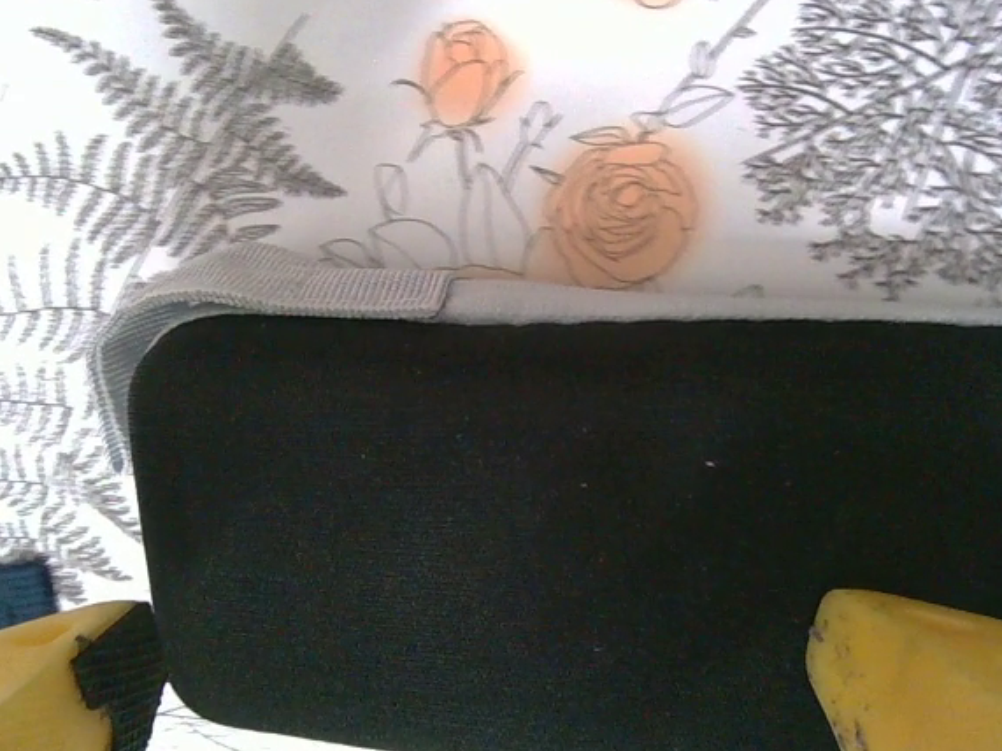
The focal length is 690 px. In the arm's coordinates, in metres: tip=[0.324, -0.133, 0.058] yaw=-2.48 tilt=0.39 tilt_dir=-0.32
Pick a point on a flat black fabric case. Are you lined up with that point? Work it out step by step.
Flat black fabric case: at (578, 527)
Spot straight below the gripper: (508, 580)
Error right in the image ≈ 0.011 m
Error up in the image ≈ 0.009 m
Image right, in the arm's axes = (cos(yaw), sin(yaw)) = (cos(-2.48), sin(-2.48)) = (-0.789, -0.614)
Image up, in the arm's axes = (-sin(yaw), cos(yaw)) = (0.614, -0.789)
Move = error right * image right + error up * image up = 0.011 * (-0.789, -0.614) + 0.009 * (0.614, -0.789) = (-0.003, -0.014) m
Target = tip + move = (0.324, -0.133) + (-0.003, -0.014) = (0.321, -0.147) m
Length of the move = sqrt((-0.003)^2 + (-0.014)^2) = 0.014 m
Lined up (within 0.02 m)? 0.014 < 0.02, so yes
